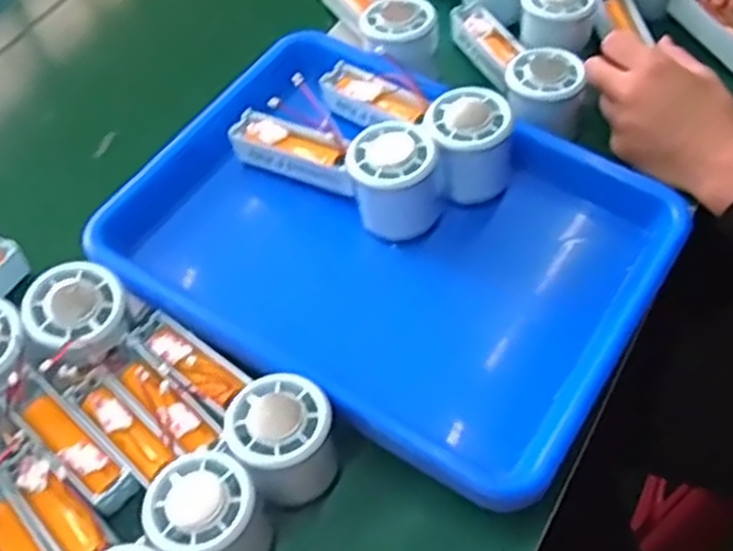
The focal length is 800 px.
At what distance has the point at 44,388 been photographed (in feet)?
1.570

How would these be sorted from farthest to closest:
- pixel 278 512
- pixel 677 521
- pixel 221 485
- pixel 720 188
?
pixel 677 521, pixel 720 188, pixel 278 512, pixel 221 485

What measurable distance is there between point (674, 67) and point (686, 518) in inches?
27.05

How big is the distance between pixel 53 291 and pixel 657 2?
0.530 metres

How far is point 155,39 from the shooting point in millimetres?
1200

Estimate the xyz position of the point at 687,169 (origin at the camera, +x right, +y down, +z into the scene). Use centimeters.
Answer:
(23.1, -7.6, 56.8)

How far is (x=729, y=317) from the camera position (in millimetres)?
688

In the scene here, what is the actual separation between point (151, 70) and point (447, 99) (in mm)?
793

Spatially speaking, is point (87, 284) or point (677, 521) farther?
point (677, 521)

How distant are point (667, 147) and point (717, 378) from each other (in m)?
0.259

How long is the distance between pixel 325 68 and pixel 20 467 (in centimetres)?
35.2

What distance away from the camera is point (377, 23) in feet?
2.031

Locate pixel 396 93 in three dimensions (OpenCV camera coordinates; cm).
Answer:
(2.2, -12.9, 57.6)

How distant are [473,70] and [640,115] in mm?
159

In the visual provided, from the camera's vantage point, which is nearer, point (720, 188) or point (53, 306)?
point (53, 306)

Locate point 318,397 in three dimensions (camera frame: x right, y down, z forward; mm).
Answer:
(-26, 68, 445)

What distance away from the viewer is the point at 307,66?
619 millimetres

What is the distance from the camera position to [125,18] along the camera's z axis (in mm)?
1169

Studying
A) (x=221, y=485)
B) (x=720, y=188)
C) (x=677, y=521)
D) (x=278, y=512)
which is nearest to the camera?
(x=221, y=485)

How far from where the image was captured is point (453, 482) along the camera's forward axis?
441mm

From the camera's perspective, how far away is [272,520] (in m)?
0.465

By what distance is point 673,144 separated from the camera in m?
0.570

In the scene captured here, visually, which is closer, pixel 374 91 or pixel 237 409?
pixel 237 409
